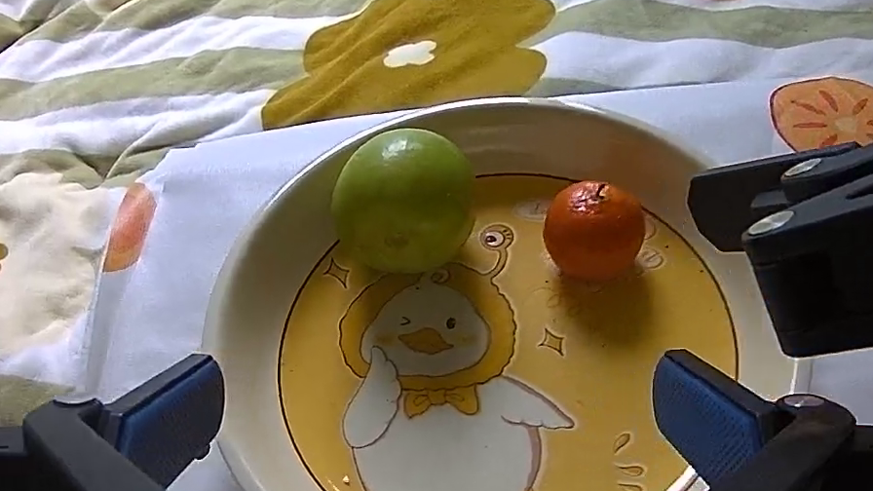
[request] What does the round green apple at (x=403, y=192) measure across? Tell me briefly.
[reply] Best guess: 4.8cm.
